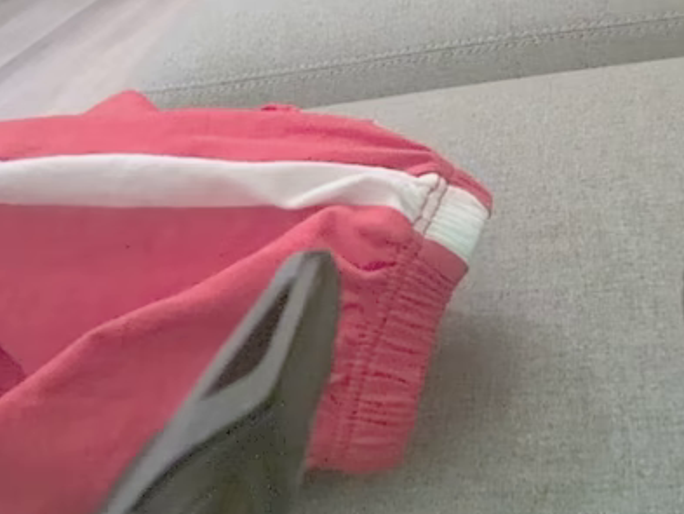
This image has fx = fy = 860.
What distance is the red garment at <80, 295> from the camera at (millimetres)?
Its depth is about 219 millimetres.
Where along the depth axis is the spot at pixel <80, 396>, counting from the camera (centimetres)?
That's 20.1 centimetres.
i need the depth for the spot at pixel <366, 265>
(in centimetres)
Maybe 19.8 centimetres.
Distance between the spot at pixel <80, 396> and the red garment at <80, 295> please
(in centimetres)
approx 2.8 centimetres
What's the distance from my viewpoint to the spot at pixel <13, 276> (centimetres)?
The depth is 22.2 centimetres.
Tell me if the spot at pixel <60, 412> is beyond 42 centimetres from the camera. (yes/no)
No.
